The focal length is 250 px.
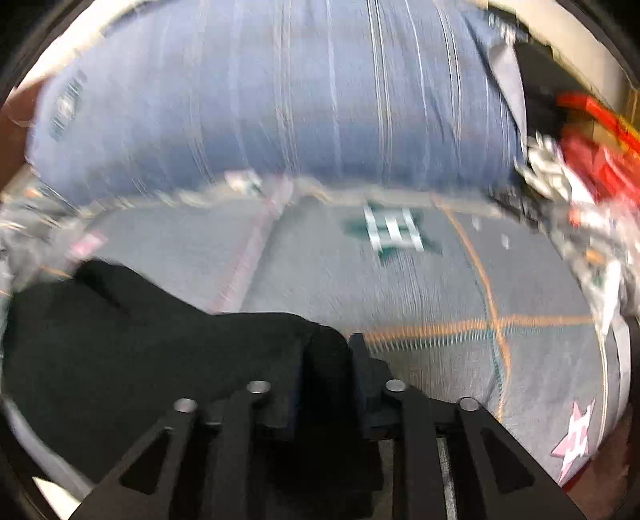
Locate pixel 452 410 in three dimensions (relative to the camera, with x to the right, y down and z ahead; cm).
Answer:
(4.3, 4.5, 6.6)

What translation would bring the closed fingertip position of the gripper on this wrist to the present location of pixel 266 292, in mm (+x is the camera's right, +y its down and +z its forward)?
(-51, -23, 71)

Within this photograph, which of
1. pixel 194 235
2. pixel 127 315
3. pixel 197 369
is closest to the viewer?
pixel 197 369

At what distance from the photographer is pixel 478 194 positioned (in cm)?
36.9

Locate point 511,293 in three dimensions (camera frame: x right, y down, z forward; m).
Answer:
(0.196, 0.019, 0.207)

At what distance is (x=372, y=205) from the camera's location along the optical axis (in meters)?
0.296

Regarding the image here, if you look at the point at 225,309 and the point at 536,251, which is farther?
the point at 536,251

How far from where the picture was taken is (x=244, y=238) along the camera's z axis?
0.244 m

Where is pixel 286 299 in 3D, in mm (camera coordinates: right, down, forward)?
(-32, 19, 197)

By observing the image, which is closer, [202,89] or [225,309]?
[225,309]

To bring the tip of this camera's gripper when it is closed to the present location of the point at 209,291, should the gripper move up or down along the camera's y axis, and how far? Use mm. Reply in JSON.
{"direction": "up", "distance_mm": 22}

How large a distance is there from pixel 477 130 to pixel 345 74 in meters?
0.256

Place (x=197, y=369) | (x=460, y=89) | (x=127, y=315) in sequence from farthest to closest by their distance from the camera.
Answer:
(x=460, y=89), (x=127, y=315), (x=197, y=369)

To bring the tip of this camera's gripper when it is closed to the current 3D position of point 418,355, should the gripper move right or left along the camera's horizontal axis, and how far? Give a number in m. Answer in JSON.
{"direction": "right", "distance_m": 0.067}

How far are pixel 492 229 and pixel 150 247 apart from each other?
1.465 ft

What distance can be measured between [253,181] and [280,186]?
0.180 feet

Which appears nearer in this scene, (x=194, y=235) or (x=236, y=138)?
(x=194, y=235)

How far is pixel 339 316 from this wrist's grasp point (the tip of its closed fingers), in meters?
0.060

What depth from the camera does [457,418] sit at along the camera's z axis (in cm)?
6.1

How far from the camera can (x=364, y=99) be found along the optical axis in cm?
30.8

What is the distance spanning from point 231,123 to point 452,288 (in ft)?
1.268

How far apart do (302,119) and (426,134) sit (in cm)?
20.4

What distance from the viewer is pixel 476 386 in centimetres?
15.1

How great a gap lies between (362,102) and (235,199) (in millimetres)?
244

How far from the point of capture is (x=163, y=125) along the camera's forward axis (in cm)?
29.6

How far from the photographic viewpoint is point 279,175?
14.74 inches

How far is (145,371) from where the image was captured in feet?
0.416
